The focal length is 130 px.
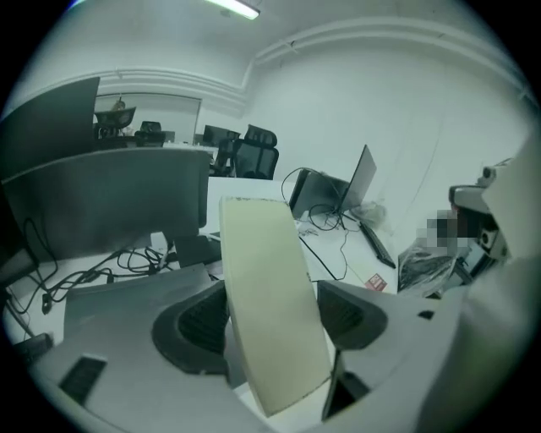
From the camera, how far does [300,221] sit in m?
0.60

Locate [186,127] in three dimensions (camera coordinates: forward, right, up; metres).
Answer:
(2.234, -1.985, 2.077)

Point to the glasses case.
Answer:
(262,253)

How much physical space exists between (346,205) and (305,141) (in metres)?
1.41

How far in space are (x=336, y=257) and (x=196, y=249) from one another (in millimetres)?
515

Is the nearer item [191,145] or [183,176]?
[183,176]

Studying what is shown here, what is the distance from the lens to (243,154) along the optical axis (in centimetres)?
105.9

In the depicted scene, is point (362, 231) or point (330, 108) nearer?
point (362, 231)

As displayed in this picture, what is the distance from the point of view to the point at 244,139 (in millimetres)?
1014

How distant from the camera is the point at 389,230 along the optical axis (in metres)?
1.02

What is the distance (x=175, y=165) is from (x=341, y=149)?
5.418ft

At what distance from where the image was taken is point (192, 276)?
0.25 m

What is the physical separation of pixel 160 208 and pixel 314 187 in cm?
58.8

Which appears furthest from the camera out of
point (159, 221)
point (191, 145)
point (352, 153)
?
point (191, 145)

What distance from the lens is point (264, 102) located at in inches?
83.05

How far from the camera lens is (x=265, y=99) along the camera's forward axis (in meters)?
2.07

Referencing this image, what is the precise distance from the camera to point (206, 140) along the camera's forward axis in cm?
237.2

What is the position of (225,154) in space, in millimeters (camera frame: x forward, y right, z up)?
(2232, -918, 1221)
